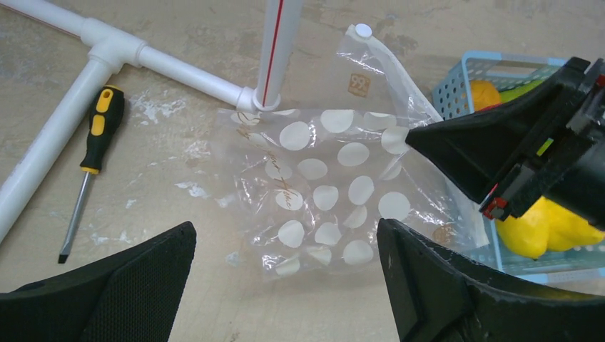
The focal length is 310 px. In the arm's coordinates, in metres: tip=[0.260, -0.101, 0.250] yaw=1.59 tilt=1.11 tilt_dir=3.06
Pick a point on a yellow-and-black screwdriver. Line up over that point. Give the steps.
Yellow-and-black screwdriver: pixel (89, 161)
Spot straight below the gripper: (257, 242)
Offset right in the picture ≈ -0.189 m
Offset up in the picture ≈ 0.084 m
Picture right, in the arm's axes = (cos(yaw), sin(yaw)) = (cos(1.59), sin(1.59)) = (-0.019, 1.000)
Picture up, in the arm's axes = (-sin(yaw), cos(yaw)) = (-1.000, -0.019)
Move = offset right × picture right + offset up × picture up = -0.189 × (-0.019, 1.000) + 0.084 × (-1.000, -0.019) = (-0.080, -0.191) m
New position = tip + move = (0.260, -0.101) + (-0.080, -0.191) = (0.180, -0.292) m
Distance to move = √((-0.080)² + (-0.191)²) = 0.207 m
Lined up already (within 0.02 m)? 0.207 ≥ 0.02, so no
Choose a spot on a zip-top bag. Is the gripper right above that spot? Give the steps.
Zip-top bag: pixel (320, 192)
Spot straight below the gripper: (257, 242)
Offset right in the picture ≈ 0.060 m
Offset up in the picture ≈ 0.051 m
Picture right, in the arm's axes = (cos(yaw), sin(yaw)) = (cos(1.59), sin(1.59)) = (-0.019, 1.000)
Picture up, in the arm's axes = (-sin(yaw), cos(yaw)) = (-1.000, -0.019)
Move = offset right × picture right + offset up × picture up = 0.060 × (-0.019, 1.000) + 0.051 × (-1.000, -0.019) = (-0.052, 0.059) m
New position = tip + move = (0.260, -0.101) + (-0.052, 0.059) = (0.208, -0.042) m
Distance to move = √((-0.052)² + 0.059²) = 0.079 m
Lined up (within 0.02 m)? 0.079 ≥ 0.02, so no
